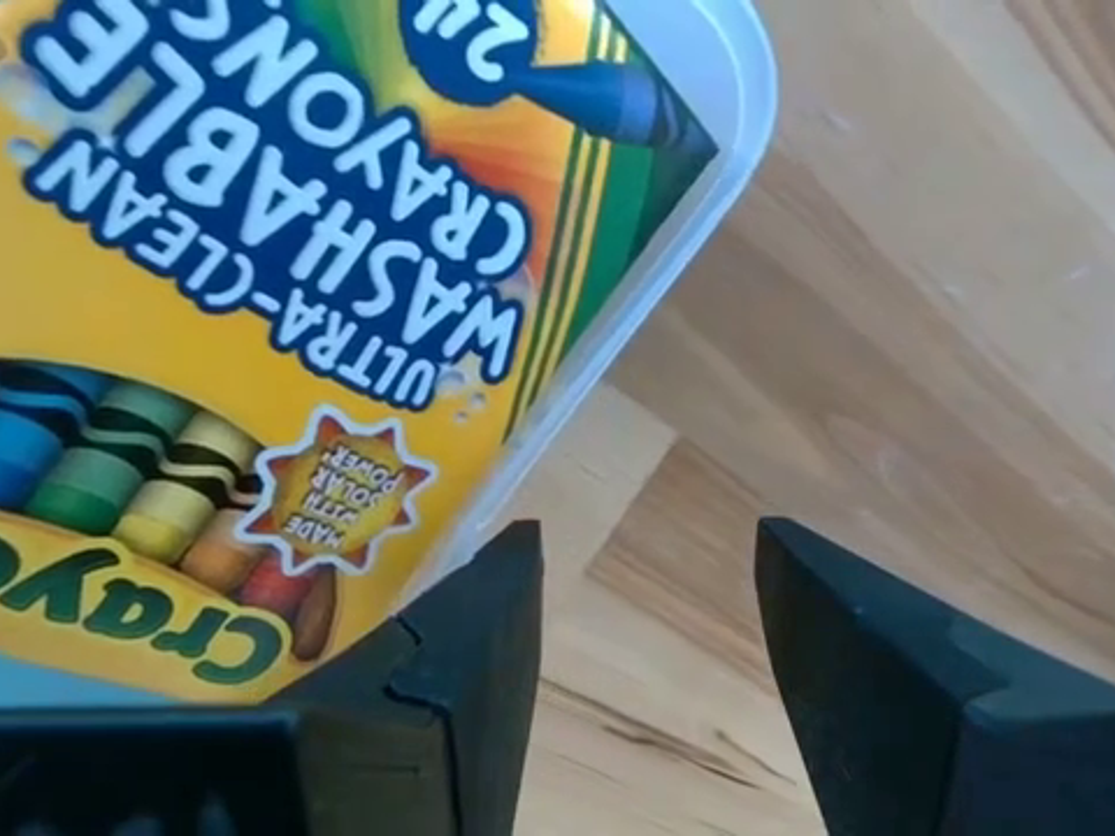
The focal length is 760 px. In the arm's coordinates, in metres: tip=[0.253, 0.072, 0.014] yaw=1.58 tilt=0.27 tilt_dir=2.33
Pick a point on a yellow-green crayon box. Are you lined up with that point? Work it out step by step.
Yellow-green crayon box: at (240, 231)
Spot straight below the gripper: (607, 489)
Offset right in the picture ≈ -0.053 m
Offset up in the picture ≈ 0.043 m
Picture right, in the arm's axes = (cos(yaw), sin(yaw)) = (cos(1.58), sin(1.58)) = (-0.009, 1.000)
Picture up, in the arm's axes = (-sin(yaw), cos(yaw)) = (-1.000, -0.009)
Move = offset right · picture right + offset up · picture up = -0.053 · (-0.009, 1.000) + 0.043 · (-1.000, -0.009) = (-0.043, -0.053) m
Target = tip + move = (0.253, 0.072) + (-0.043, -0.053) = (0.210, 0.019) m
Length of the move = √((-0.043)² + (-0.053)²) = 0.068 m
Lined up (within 0.02 m)? 0.068 ≥ 0.02, so no
